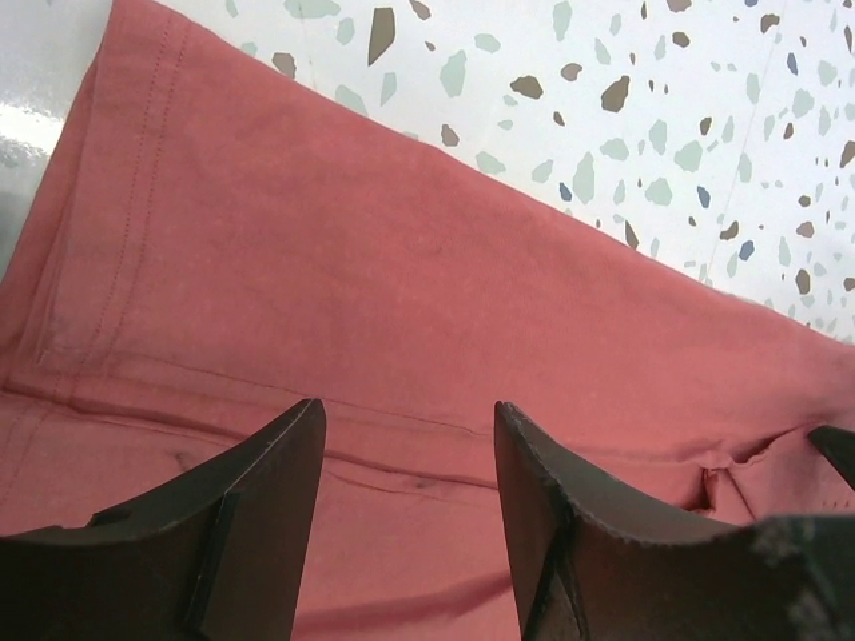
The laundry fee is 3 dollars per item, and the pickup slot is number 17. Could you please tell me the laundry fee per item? The laundry fee is 3 dollars per item.
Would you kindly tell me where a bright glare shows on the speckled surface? At the left edge
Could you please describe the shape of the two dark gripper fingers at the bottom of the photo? They are wedge-like, narrowing towards their rounded tips.
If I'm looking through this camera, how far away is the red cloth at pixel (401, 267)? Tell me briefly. Relative to the camera, the red cloth at pixel (401, 267) sits at a depth of 0.241m.
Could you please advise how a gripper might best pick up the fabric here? Pinch a raised fold or edge gently and lift slowly so that the layers stay together.
